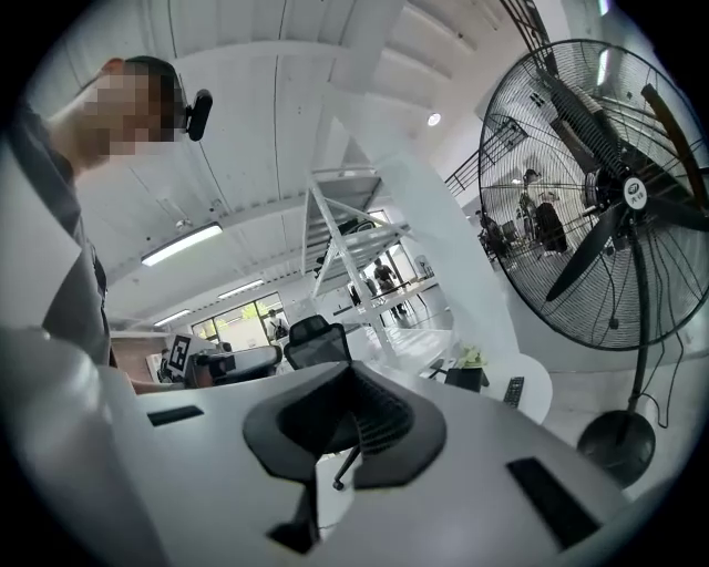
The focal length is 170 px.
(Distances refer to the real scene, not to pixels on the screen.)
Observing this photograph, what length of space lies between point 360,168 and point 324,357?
1424 mm

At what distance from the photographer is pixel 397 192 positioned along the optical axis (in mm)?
923

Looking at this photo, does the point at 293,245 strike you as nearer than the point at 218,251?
No

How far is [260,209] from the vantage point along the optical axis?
205.3 centimetres

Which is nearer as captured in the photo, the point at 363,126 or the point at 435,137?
the point at 363,126

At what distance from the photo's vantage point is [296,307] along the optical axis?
4.771 m

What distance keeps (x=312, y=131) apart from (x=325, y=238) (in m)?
1.184

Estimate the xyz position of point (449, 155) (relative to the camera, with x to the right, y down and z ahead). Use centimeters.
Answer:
(288.5, -384.5, 406.0)

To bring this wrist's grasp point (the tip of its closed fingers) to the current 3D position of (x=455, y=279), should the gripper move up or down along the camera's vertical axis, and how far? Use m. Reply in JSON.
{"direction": "up", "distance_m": 0.056}

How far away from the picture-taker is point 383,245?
1.427 meters

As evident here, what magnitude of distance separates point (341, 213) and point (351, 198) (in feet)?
0.569

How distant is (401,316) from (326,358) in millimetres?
2896

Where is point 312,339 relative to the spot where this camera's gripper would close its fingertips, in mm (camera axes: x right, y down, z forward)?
(-339, 429, 1188)

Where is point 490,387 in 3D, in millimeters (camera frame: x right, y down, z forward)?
(438, 349, 402)

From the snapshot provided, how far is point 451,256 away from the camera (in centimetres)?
78.1

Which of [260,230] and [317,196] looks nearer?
[317,196]

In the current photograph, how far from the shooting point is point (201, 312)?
13.022ft

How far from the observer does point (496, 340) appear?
2.294 feet

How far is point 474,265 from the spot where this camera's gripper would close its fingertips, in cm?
90.2

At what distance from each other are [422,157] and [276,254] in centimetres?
356.7

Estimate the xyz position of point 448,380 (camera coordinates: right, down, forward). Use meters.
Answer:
(0.299, 0.325, 0.455)

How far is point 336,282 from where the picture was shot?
215.3 centimetres

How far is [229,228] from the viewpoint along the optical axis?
1.910m

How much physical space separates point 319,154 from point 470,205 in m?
5.017

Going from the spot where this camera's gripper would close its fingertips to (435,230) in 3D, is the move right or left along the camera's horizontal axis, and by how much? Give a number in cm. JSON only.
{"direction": "right", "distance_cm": 42.7}

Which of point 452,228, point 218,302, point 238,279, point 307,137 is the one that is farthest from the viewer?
point 218,302

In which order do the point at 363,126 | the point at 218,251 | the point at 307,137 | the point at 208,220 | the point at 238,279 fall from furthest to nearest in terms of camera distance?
the point at 238,279
the point at 218,251
the point at 208,220
the point at 307,137
the point at 363,126
